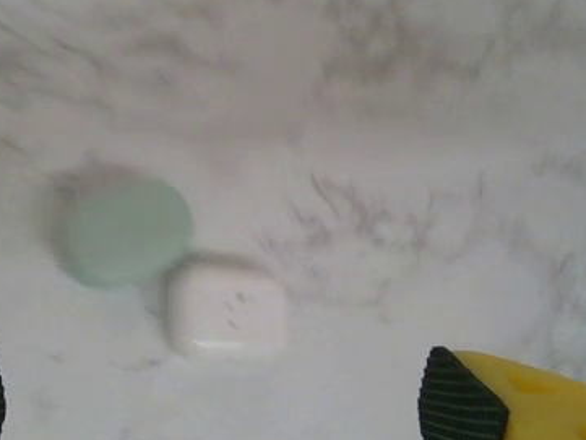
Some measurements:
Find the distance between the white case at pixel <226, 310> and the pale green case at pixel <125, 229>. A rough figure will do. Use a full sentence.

The segment joining the white case at pixel <226, 310> and the pale green case at pixel <125, 229> has a length of 6 centimetres.

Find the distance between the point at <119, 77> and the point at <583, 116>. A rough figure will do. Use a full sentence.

The segment joining the point at <119, 77> and the point at <583, 116> has a length of 41 centimetres.

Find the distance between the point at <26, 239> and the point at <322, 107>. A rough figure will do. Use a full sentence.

The segment joining the point at <26, 239> and the point at <322, 107> has a length of 20 centimetres.

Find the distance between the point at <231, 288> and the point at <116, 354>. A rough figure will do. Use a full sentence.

The segment joining the point at <231, 288> and the point at <116, 354> has a length of 6 centimetres.

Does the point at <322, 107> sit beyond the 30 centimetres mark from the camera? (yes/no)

Yes.

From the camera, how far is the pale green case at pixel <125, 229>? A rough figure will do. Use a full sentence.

The pale green case at pixel <125, 229> sits 26 centimetres from the camera.

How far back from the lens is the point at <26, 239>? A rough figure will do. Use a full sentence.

In camera coordinates, the point at <26, 239> has a depth of 26 centimetres.

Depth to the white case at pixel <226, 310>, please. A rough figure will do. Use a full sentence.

The camera is separated from the white case at pixel <226, 310> by 28 centimetres.

